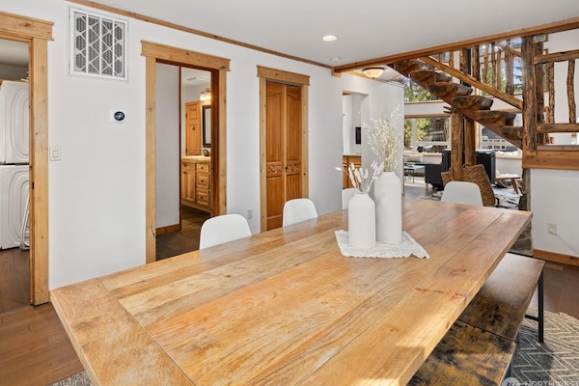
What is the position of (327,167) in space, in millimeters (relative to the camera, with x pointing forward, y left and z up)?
(5402, -575, 387)

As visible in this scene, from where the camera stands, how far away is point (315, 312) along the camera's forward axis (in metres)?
1.07

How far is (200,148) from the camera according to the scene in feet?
24.4

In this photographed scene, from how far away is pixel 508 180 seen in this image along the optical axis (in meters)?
9.73

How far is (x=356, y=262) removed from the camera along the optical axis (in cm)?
153

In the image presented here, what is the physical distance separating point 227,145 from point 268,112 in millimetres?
910

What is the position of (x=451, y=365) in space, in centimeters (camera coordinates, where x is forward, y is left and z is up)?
(130, -59, -62)

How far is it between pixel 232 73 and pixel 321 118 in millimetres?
1674

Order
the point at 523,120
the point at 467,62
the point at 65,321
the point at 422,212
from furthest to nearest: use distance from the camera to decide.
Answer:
the point at 467,62 → the point at 523,120 → the point at 422,212 → the point at 65,321

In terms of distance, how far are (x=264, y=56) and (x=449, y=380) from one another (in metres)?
4.00

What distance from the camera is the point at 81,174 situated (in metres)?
2.92

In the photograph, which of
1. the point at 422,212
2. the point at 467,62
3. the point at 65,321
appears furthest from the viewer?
the point at 467,62

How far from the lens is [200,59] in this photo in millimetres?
3666

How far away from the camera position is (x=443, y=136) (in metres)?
13.0

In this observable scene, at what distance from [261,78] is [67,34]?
211 centimetres

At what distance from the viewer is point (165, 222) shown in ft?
16.7

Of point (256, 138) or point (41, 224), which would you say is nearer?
point (41, 224)

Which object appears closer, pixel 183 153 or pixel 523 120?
pixel 523 120

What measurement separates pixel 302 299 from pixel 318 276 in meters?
0.22

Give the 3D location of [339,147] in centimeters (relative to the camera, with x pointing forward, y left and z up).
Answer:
(553, -77, 71)

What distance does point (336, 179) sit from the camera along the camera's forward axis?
5499 millimetres

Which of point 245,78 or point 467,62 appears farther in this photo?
point 467,62

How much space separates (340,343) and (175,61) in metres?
3.31
